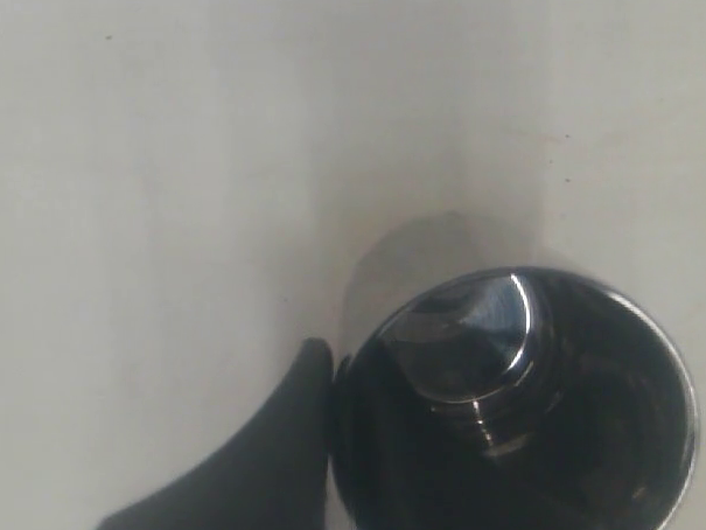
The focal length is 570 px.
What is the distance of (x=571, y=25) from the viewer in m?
0.196

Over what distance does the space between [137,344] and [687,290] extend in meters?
0.198

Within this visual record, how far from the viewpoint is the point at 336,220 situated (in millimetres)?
202

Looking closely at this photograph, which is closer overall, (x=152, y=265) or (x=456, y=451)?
(x=456, y=451)

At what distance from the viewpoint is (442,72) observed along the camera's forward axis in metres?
0.196

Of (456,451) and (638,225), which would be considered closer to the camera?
(456,451)

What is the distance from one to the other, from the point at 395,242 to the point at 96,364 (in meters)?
0.114

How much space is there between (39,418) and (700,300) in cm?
24.1

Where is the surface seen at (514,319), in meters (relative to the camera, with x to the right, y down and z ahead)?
(0.053, 0.018, 0.193)

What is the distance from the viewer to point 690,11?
7.74 inches

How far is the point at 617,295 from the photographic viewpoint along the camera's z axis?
0.210m

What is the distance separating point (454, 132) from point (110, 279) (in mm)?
131

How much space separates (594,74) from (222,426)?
18.1 cm

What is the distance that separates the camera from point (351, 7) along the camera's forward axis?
192 millimetres

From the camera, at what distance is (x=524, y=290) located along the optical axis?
194 mm

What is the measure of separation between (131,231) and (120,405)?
0.063m

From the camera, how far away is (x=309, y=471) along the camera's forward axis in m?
0.069

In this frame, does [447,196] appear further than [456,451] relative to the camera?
Yes

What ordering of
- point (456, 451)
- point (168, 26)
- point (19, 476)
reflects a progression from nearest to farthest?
point (456, 451)
point (168, 26)
point (19, 476)

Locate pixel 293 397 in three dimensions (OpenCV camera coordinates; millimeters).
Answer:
(-9, 20, 90)

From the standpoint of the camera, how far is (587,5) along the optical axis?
19.5 cm

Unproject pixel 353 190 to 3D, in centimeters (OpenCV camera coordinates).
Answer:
(0.0, -2.6, 20.1)

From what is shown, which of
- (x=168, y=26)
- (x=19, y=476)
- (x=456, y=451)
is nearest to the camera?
(x=456, y=451)
